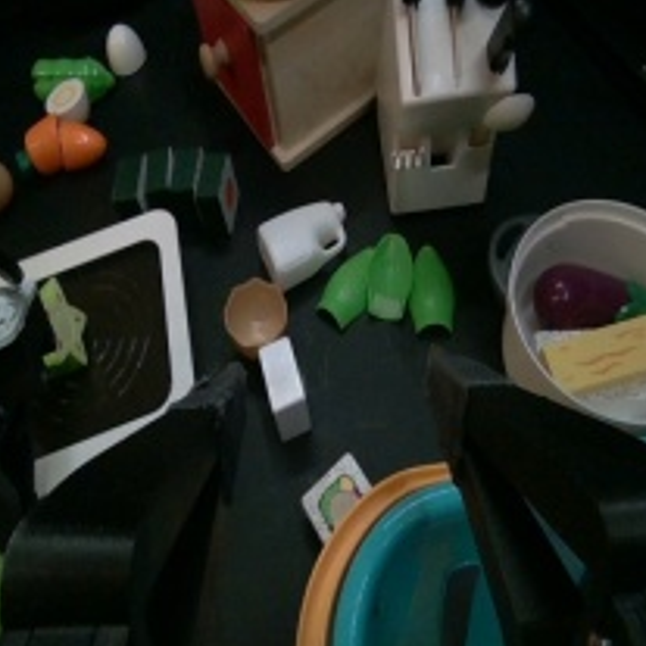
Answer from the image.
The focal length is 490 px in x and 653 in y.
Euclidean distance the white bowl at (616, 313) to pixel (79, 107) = 47.7 cm.
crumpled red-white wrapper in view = N.
